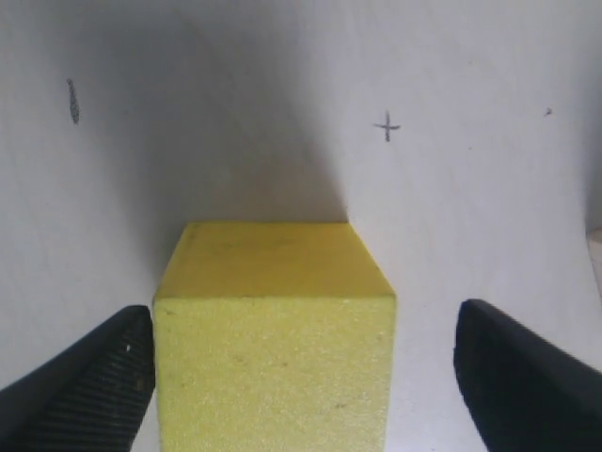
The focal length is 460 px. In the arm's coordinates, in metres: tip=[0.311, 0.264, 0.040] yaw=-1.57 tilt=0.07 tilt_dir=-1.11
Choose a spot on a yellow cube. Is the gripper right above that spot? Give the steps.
Yellow cube: at (275, 363)
Spot straight below the gripper: (305, 337)
Gap right in the picture ≈ -0.008 m
Gap up in the picture ≈ -0.004 m
Picture right, in the arm's axes = (cos(yaw), sin(yaw)) = (cos(-1.57), sin(-1.57)) = (0.001, -1.000)
Picture up, in the arm's axes = (-sin(yaw), cos(yaw)) = (1.000, 0.001)
Move = gap right · picture right + gap up · picture up = -0.008 · (0.001, -1.000) + (-0.004) · (1.000, 0.001) = (-0.004, 0.008) m
Goal = tip + move = (0.311, 0.264) + (-0.004, 0.008) = (0.307, 0.272) m
Length of the move = √((-0.004)² + 0.008²) = 0.009 m
Lined up (within 0.02 m)? 0.009 < 0.02, so yes
